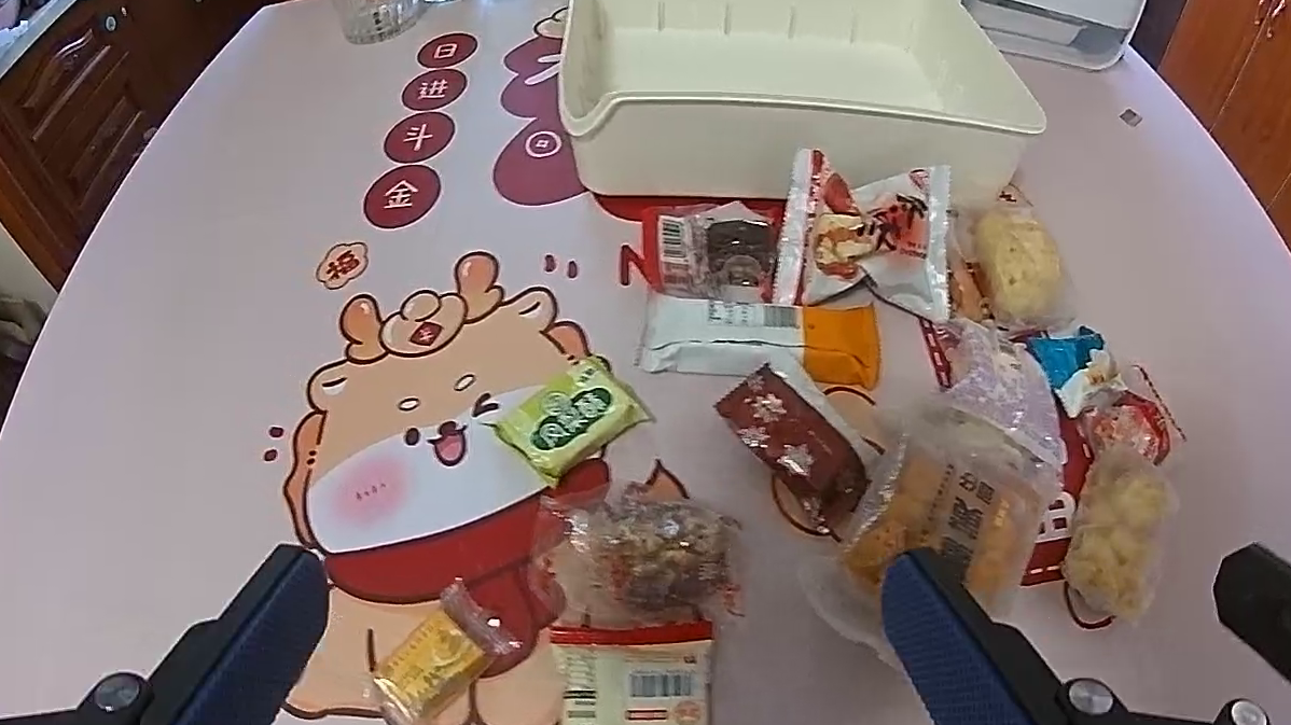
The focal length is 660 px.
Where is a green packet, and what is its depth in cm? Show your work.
Location: (586, 405)
Edges: (524, 455), (622, 383)
Apparent span = sqrt((622 - 524)**2 + (455 - 383)**2) = 122 px
Actual span ~ 5.9 cm
Depth = focal length * actual span / apparent span = 660 * 5.9 / 122 = 31.9 cm
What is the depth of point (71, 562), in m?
0.290
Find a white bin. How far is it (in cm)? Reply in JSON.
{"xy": [706, 59], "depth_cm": 50.8}
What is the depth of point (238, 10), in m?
1.627
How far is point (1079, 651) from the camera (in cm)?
24.4
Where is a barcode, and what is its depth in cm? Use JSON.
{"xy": [646, 682], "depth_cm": 24.8}
